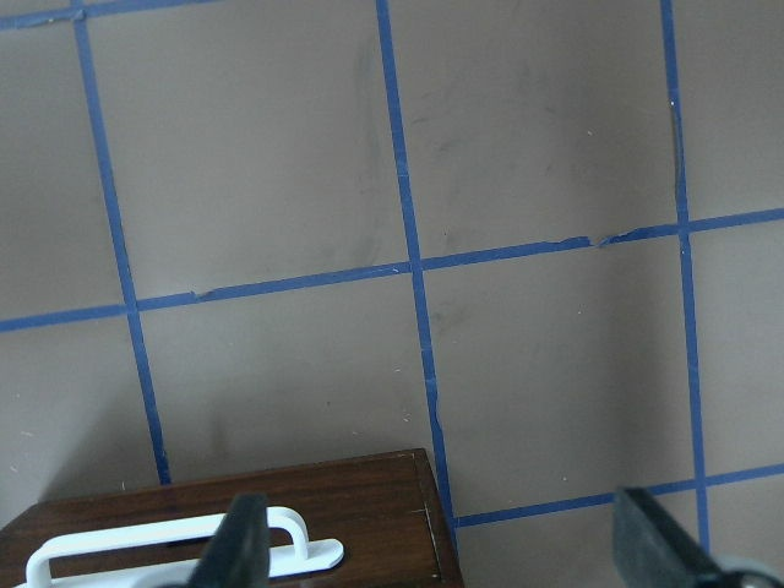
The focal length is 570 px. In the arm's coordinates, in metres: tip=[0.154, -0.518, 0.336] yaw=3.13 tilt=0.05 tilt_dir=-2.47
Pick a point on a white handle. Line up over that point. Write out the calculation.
White handle: pixel (292, 560)
Going straight down, the gripper lands at: (395, 337)
Gap right in the image ~ -0.070 m
Gap up in the image ~ -0.111 m
Image right, in the arm's axes = (cos(yaw), sin(yaw)) = (cos(3.13), sin(3.13)) = (-1.000, 0.012)
Image up, in the arm's axes = (-sin(yaw), cos(yaw)) = (-0.012, -1.000)
Move = gap right * image right + gap up * image up = -0.070 * (-1.000, 0.012) + (-0.111) * (-0.012, -1.000) = (0.071, 0.110) m
Goal = tip + move = (0.154, -0.518) + (0.071, 0.110) = (0.225, -0.408) m
Length of the move = sqrt(0.071**2 + 0.110**2) = 0.131 m
Lined up already (within 0.02 m)? 0.131 >= 0.02, so no
